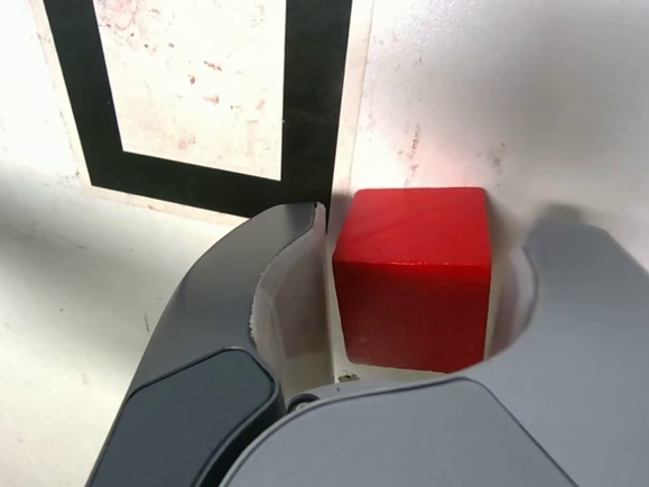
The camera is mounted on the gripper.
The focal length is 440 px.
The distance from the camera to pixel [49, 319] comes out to 24 centimetres.
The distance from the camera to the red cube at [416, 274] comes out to 11 centimetres.
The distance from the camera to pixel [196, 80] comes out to 14 centimetres.
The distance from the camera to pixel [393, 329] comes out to 12 centimetres.
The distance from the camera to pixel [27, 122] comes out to 16 centimetres.
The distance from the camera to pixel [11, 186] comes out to 19 centimetres.
